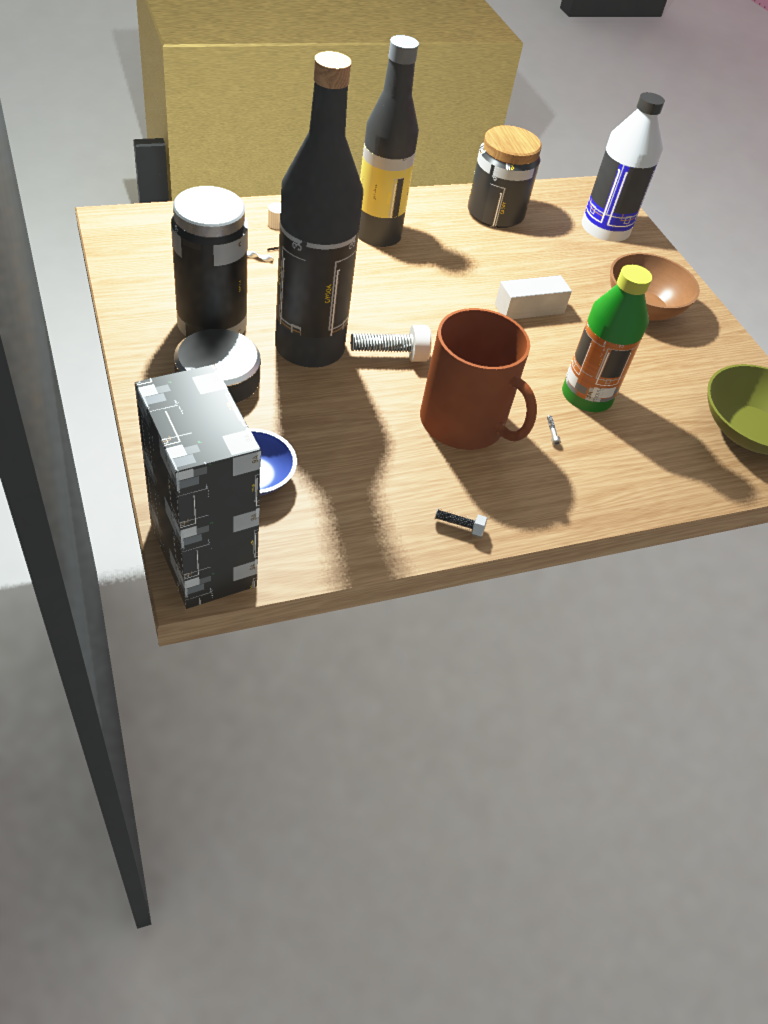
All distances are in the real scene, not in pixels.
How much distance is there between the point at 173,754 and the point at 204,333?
0.79 m

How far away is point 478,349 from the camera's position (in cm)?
90.1

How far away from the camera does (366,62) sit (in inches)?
81.61

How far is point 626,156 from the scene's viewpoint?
108.6 centimetres

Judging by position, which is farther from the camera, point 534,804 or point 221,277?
point 534,804

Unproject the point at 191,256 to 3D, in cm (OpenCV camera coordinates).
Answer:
(-18.5, -24.5, 85.5)

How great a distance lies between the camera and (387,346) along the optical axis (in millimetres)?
947

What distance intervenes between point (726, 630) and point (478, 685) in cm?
52.3

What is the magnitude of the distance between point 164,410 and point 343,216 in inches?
11.30

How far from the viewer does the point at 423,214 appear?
3.794ft

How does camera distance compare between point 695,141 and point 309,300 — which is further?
point 695,141

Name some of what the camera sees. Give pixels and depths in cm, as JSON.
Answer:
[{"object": "mug", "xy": [474, 391], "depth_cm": 83.1}, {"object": "cap", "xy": [274, 215], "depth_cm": 107.8}]

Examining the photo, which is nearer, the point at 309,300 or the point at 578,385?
the point at 309,300

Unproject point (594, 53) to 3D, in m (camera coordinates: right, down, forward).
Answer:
(0.804, -1.752, 3.401)

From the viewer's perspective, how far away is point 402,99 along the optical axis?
0.97m

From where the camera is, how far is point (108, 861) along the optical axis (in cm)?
130.8

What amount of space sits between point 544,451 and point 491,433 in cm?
6.2

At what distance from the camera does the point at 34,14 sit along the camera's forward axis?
3.02m
